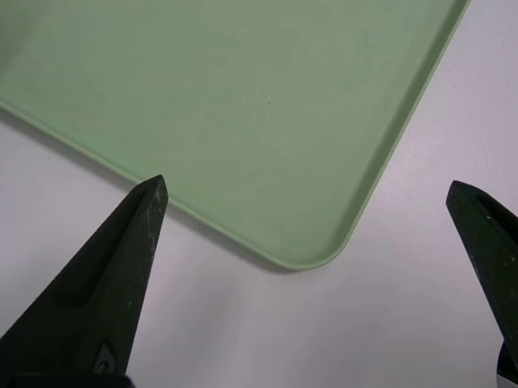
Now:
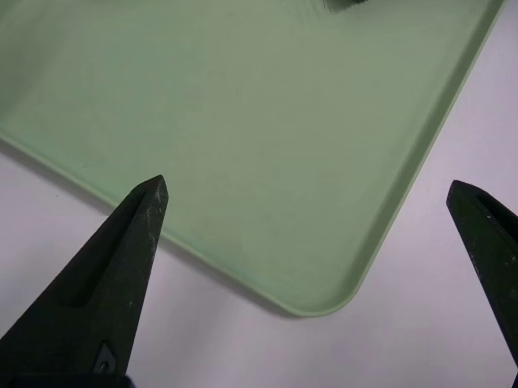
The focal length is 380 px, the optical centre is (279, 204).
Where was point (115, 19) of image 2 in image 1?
out of view
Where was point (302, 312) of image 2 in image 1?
[294, 266]
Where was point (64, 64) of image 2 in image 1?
[52, 28]
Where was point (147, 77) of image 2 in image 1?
[134, 39]
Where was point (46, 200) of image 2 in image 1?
[39, 162]
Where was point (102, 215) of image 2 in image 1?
[95, 175]
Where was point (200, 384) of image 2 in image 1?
[196, 337]
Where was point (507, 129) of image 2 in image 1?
[498, 84]
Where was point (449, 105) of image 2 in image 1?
[438, 60]
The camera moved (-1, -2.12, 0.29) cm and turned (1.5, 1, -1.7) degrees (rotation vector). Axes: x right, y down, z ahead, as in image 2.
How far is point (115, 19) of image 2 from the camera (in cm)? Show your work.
In image 1: out of view, so can't triangulate
Depth ≈ 23.2 cm
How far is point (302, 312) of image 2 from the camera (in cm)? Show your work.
In image 1: (294, 266)
Lens distortion: small
With the camera's turn undone = (294, 266) rotated by (-1.5, -1, 1.7) degrees = (285, 277)
Parallax in y = 277 − 312 = -35 px
Pixels from centre = 277 − 204 = 73 px
Depth = (focal length × move down − pixels from centre × move ahead) / parallax = (380 × (-2.12) − 73 × 0.29) / (-35) = (-805.6 − 21.17) / (-35) = -826.77 / (-35) = 23.6 cm
